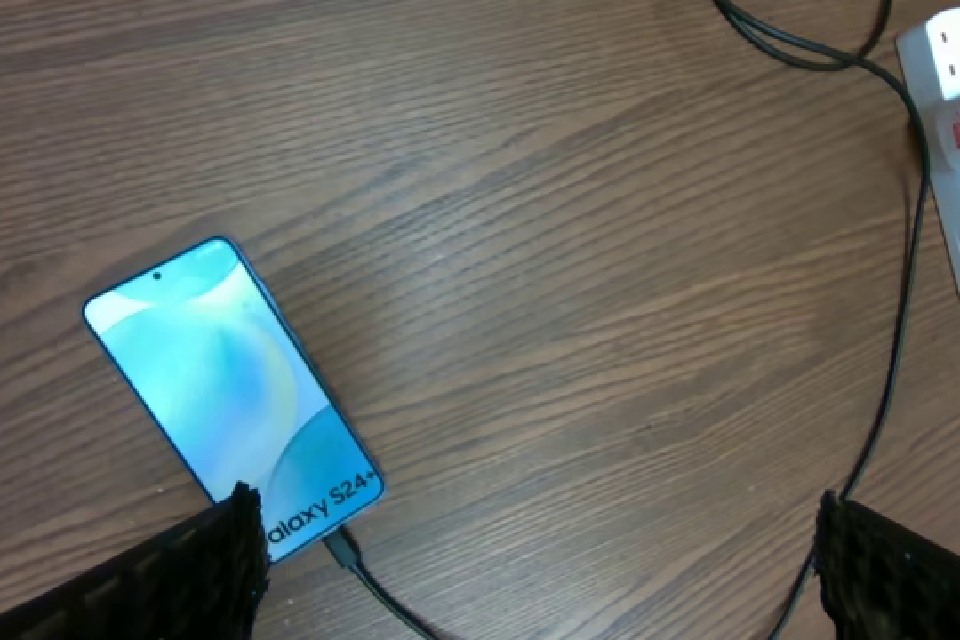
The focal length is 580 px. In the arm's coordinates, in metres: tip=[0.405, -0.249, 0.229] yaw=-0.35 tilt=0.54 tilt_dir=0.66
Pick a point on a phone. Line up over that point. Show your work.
Phone: pixel (191, 329)
Going straight down, the gripper lands at: (410, 378)
Offset right in the image ≈ -0.105 m
Offset up in the image ≈ 0.026 m
Image right, in the arm's axes = (cos(yaw), sin(yaw)) = (cos(-0.35), sin(-0.35)) = (0.939, -0.343)
Image up, in the arm's axes = (-sin(yaw), cos(yaw)) = (0.343, 0.939)
Move = offset right × image right + offset up × image up = -0.105 × (0.939, -0.343) + 0.026 × (0.343, 0.939) = (-0.090, 0.060) m
New position = tip + move = (0.405, -0.249) + (-0.090, 0.060) = (0.315, -0.189) m
Length of the move = √((-0.090)² + 0.060²) = 0.108 m
Lined up before the move (within 0.02 m)? 0.108 ≥ 0.02, so no
